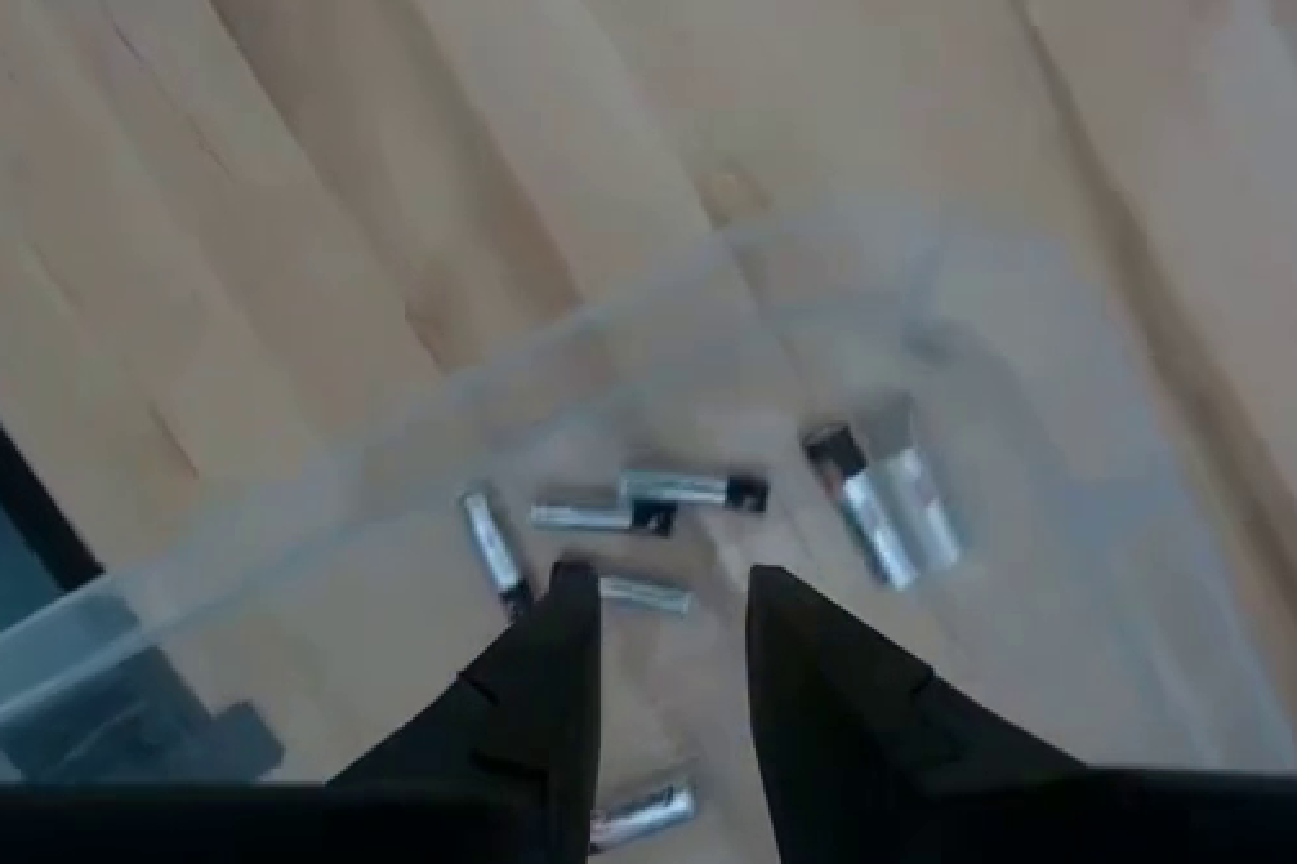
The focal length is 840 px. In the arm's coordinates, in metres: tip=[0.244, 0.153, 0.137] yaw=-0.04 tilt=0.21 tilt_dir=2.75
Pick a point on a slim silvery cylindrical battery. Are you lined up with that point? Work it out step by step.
Slim silvery cylindrical battery: at (653, 811)
Going straight down, the gripper lands at: (712, 381)
Gap right in the picture ≈ -0.011 m
Gap up in the picture ≈ -0.142 m
Picture right, in the arm's axes = (cos(yaw), sin(yaw)) = (cos(-0.04), sin(-0.04)) = (0.999, -0.040)
Picture up, in the arm's axes = (-sin(yaw), cos(yaw)) = (0.040, 0.999)
Move = gap right × picture right + gap up × picture up = -0.011 × (0.999, -0.040) + (-0.142) × (0.040, 0.999) = (-0.017, -0.141) m
Goal = tip + move = (0.244, 0.153) + (-0.017, -0.141) = (0.227, 0.012) m
Distance to move = √((-0.017)² + (-0.141)²) = 0.142 m
Lined up (within 0.02 m)? 0.142 ≥ 0.02, so no
